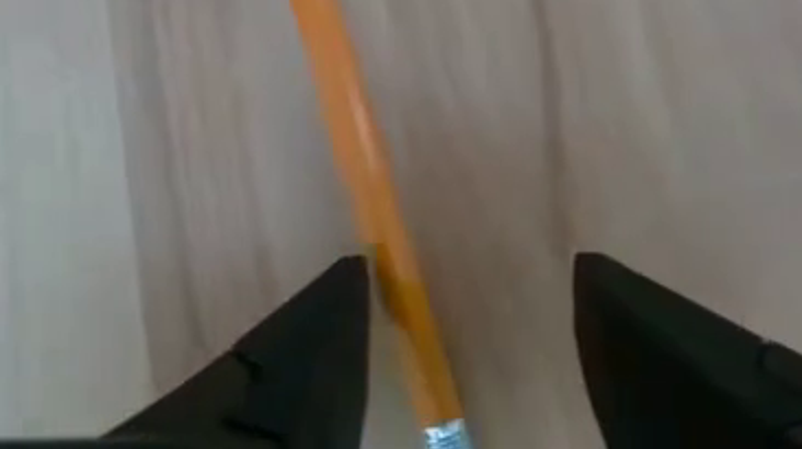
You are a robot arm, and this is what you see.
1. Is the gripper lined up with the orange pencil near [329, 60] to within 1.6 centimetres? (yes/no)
no
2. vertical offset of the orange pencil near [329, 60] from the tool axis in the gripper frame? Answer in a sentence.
The TCP, moving up or down in the end effector's frame to center on the orange pencil near [329, 60], needs to go 1.2 inches up.
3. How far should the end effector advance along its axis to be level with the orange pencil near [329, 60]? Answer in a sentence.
Along the gripper's pointing direction, the orange pencil near [329, 60] lies ahead of the fingertips by 0.7 inches.
